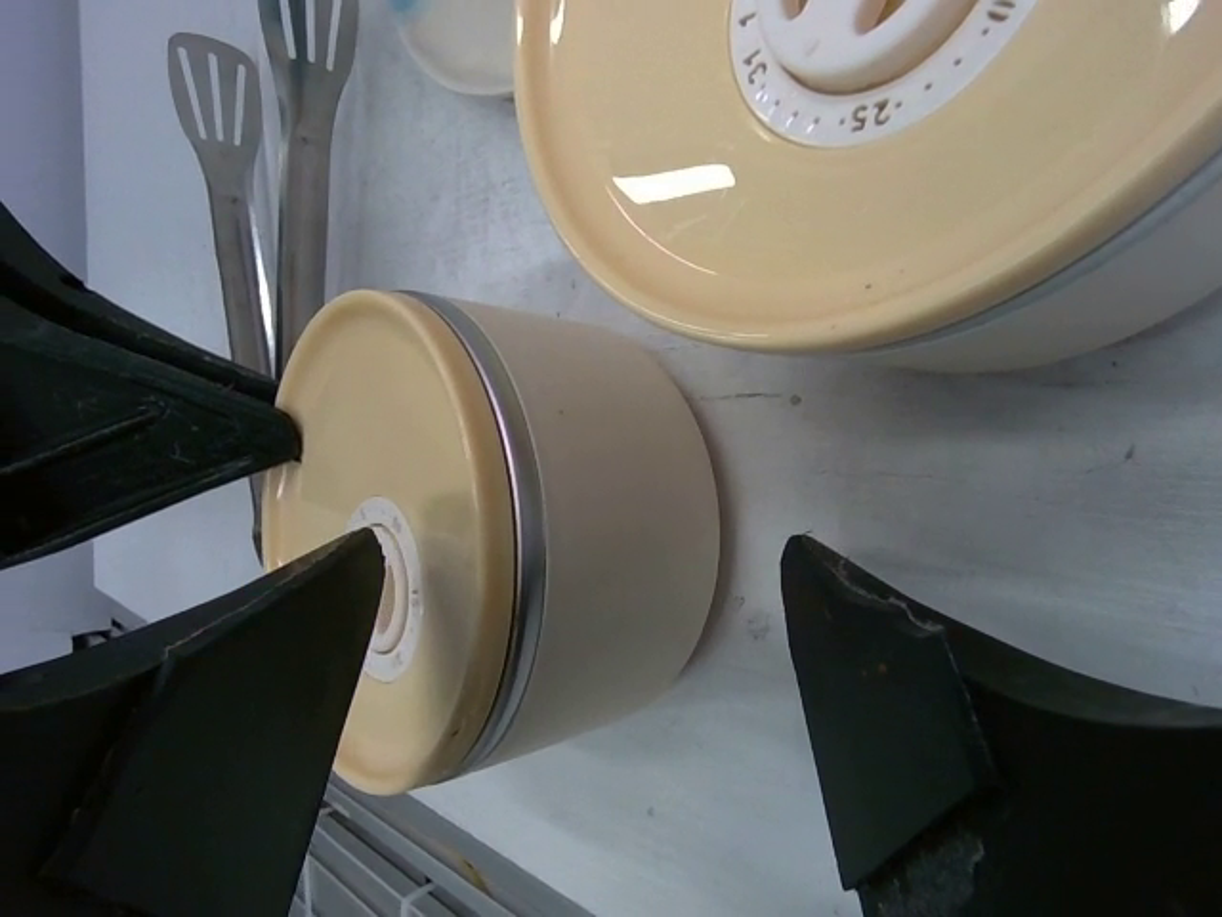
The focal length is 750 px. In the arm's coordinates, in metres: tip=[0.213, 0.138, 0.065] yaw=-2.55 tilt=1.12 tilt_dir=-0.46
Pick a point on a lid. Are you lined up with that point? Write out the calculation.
Lid: pixel (384, 396)
Going straight down, the gripper lands at: (579, 553)
Gap right in the image ≈ -0.045 m
Gap up in the image ≈ 0.032 m
Image right, in the arm's axes = (cos(yaw), sin(yaw)) = (cos(-2.55), sin(-2.55)) = (-0.830, -0.558)
Image up, in the arm's axes = (-sin(yaw), cos(yaw)) = (0.558, -0.830)
Move = gap right × image right + gap up × image up = -0.045 × (-0.830, -0.558) + 0.032 × (0.558, -0.830) = (0.055, -0.001) m
New position = tip + move = (0.213, 0.138) + (0.055, -0.001) = (0.268, 0.137) m
Length of the move = √(0.055² + (-0.001)²) = 0.055 m
Lined up (within 0.02 m)? 0.055 ≥ 0.02, so no
